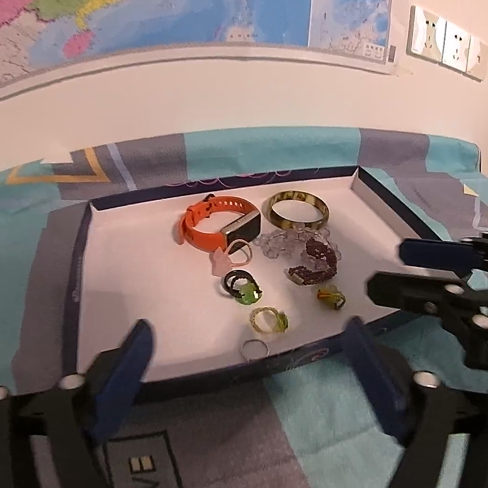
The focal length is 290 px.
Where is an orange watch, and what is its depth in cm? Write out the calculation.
Pixel: (246, 228)
Edge pixels: (181, 219), (259, 229)
Apparent size = sqrt((259 - 181)^2 + (229 - 219)^2) = 79 px
Actual size ≈ 6.7 cm
Distance from the camera = focal length * actual size / apparent size = 290 * 6.7 / 79 = 24.6 cm
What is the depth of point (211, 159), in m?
0.35
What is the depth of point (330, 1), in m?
0.27
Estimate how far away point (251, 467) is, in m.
0.12
